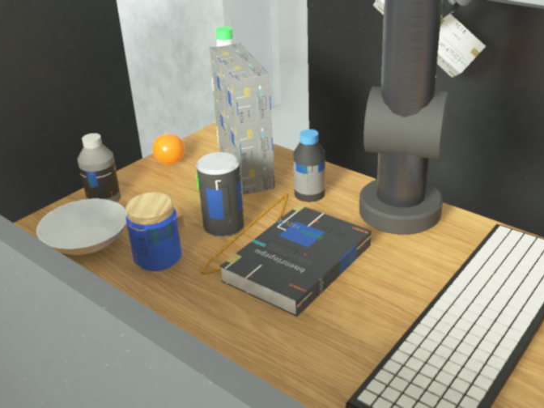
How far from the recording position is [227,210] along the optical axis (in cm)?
102.4

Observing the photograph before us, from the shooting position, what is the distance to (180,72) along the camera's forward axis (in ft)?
7.271

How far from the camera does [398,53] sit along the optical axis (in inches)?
35.63

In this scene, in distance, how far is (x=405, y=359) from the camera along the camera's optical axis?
0.794m

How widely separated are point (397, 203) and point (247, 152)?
0.265 metres

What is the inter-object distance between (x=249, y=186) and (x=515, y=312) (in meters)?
0.490

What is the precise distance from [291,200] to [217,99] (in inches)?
9.41

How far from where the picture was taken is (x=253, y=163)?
1134mm

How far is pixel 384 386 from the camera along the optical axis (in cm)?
76.0

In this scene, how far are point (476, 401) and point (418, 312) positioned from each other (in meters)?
0.171

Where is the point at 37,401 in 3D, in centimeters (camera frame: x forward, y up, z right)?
(66.5, -19.8, -23.6)

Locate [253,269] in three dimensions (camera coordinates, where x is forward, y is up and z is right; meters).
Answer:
(0.936, -0.092, -0.026)

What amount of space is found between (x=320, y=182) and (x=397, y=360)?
400 mm

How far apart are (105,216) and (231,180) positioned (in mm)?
238

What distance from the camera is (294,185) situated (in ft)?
3.745

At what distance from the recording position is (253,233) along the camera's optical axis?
1.060 meters

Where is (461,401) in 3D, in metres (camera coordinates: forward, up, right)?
(0.741, -0.219, 0.209)

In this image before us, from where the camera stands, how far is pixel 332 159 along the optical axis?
1.714 metres
